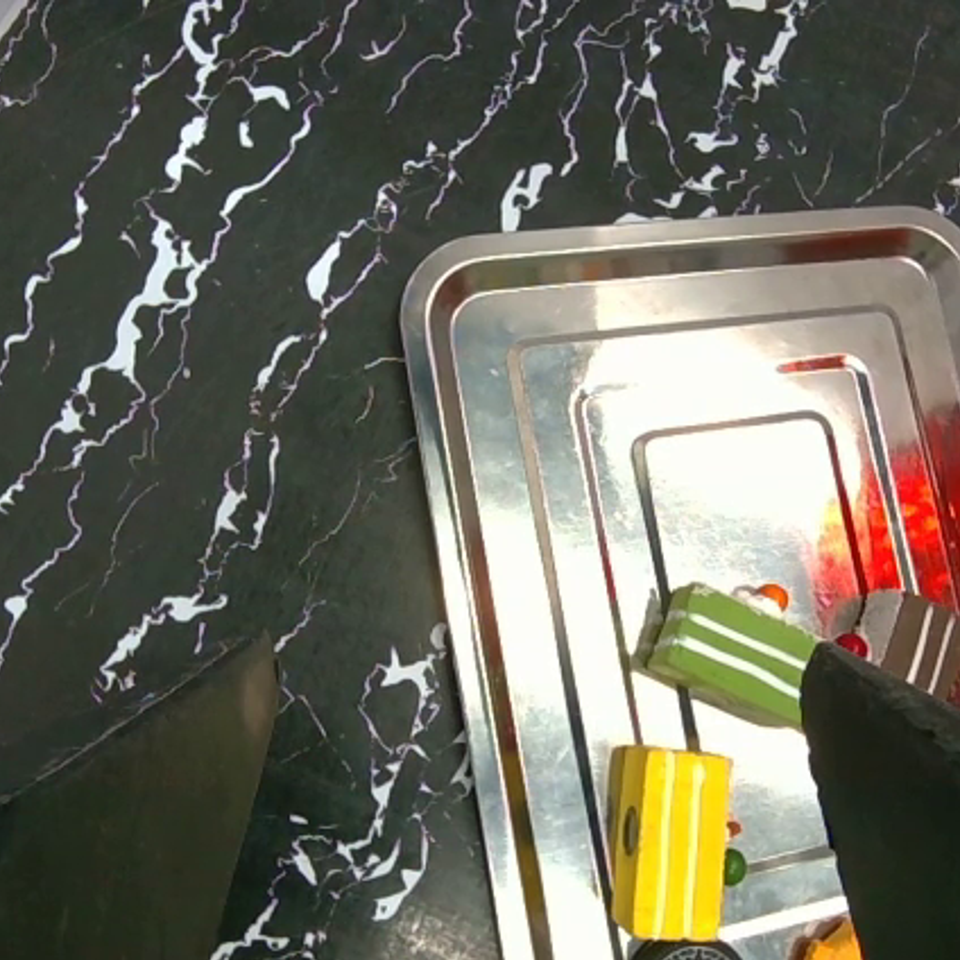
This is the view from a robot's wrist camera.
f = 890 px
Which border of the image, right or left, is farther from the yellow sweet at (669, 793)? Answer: left
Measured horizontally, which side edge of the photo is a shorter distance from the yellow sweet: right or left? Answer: right
